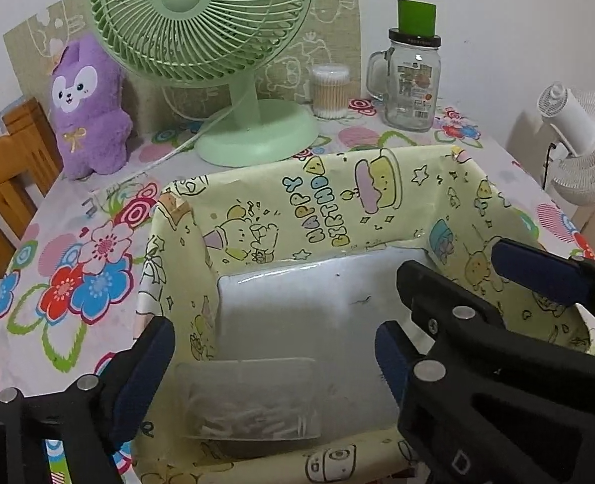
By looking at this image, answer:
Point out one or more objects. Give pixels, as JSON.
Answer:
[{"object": "clear plastic case", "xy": [251, 399]}]

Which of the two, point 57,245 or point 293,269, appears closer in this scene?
point 293,269

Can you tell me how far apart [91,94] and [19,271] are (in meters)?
0.255

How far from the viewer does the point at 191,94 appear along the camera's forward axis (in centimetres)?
43.1

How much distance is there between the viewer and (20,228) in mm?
480

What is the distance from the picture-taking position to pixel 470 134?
15.76 inches

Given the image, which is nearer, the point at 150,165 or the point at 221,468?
the point at 221,468

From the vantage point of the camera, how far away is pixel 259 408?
3.94 inches

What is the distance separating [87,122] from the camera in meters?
0.326

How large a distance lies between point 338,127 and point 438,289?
1.187 ft

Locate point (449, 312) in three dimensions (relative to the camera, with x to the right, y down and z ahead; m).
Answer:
(0.046, 0.021, 0.083)

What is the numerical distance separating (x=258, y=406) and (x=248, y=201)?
0.119m

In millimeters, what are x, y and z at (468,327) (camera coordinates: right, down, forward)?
(45, 22, 69)

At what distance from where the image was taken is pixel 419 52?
0.319 meters

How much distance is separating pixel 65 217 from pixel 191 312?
0.306 meters

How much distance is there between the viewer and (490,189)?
0.157m

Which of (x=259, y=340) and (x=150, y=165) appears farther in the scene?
(x=150, y=165)

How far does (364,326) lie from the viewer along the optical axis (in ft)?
0.670
